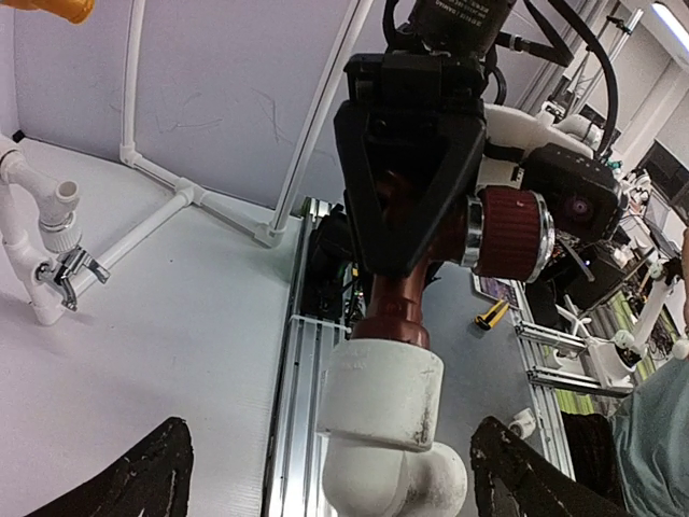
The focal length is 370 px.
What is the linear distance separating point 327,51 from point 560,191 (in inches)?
20.29

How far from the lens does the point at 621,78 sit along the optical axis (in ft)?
11.02

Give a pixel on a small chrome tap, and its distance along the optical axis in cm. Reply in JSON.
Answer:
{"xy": [70, 269], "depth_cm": 32.7}

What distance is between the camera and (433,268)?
0.481 feet

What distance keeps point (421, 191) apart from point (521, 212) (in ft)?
0.14

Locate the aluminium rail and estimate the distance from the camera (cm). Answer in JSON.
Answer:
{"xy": [296, 366], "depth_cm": 51.8}

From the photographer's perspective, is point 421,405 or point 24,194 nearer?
point 421,405

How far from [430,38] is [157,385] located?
0.48 m

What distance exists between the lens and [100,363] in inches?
16.13

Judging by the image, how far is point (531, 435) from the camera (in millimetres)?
563

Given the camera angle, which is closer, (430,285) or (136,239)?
(136,239)

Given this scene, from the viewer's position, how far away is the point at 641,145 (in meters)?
3.77

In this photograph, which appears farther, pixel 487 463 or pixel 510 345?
pixel 510 345

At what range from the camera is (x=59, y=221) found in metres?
0.23

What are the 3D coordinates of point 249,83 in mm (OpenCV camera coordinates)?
(-153, -299, 592)

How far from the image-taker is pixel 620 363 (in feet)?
2.26

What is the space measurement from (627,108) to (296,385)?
18.251 ft

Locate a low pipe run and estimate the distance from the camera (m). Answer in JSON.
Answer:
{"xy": [162, 215], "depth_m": 0.606}

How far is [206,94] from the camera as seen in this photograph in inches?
23.83

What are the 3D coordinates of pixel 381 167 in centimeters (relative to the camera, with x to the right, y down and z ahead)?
(2.0, -3.7, 15.6)

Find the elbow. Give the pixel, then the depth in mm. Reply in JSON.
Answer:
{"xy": [388, 415], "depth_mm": 91}
